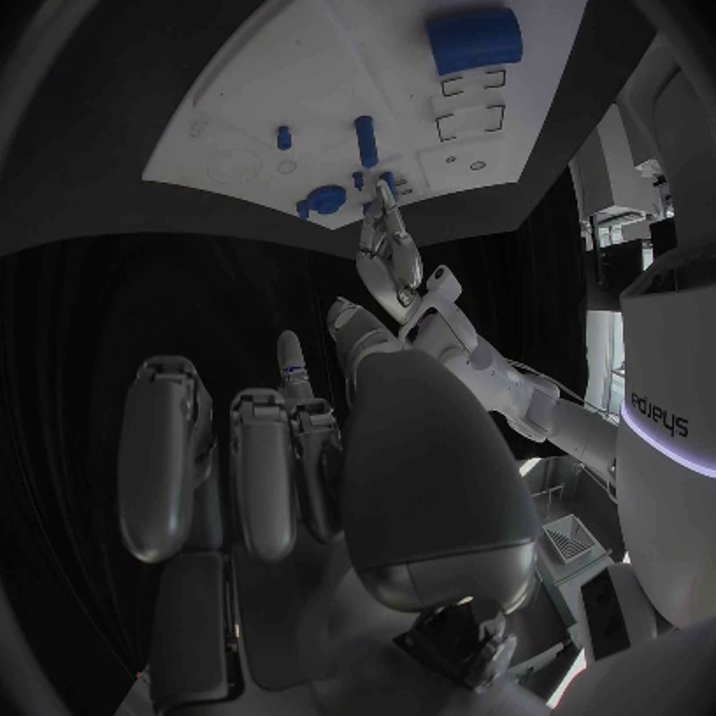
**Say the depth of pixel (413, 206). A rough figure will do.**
44 centimeters.

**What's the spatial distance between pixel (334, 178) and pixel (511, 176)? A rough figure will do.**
29 centimeters.

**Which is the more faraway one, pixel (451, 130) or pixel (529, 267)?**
Pixel (529, 267).

